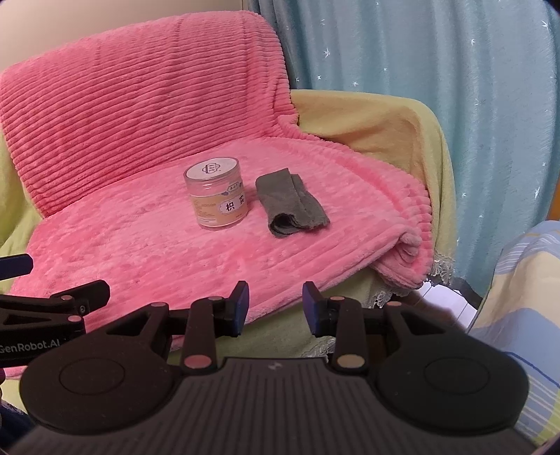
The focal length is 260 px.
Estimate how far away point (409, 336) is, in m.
0.06
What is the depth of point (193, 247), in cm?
33.9
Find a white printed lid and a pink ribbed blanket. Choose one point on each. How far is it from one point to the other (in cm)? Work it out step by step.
White printed lid: pixel (212, 168), depth ≈ 37.3 cm
Pink ribbed blanket: pixel (105, 119), depth ≈ 51.5 cm
Gap in the image plane ≈ 37.6 cm
Depth gap = 51.5 - 37.3 = 14.2 cm
Distance = sqrt(gap in the image plane^2 + depth gap^2) = sqrt(37.6^2 + 14.2^2) = 40.2 cm
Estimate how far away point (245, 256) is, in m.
0.32
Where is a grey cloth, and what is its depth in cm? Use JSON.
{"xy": [292, 210], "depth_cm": 32.8}
